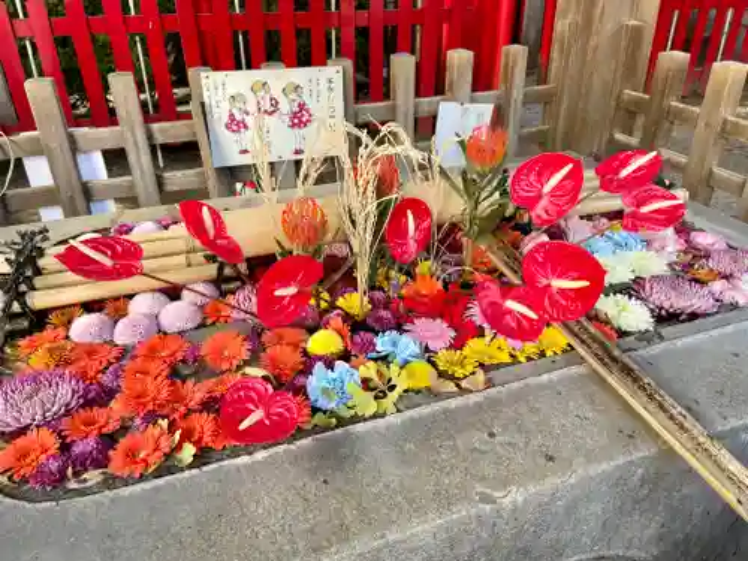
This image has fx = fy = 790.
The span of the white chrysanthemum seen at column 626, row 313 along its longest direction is 9cm.
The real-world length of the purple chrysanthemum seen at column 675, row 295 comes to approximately 13cm.
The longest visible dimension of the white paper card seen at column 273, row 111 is 28cm.
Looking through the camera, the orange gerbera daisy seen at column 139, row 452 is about 94cm away.
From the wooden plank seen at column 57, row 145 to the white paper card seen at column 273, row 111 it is 43cm.
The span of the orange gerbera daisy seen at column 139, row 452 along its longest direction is 8cm.
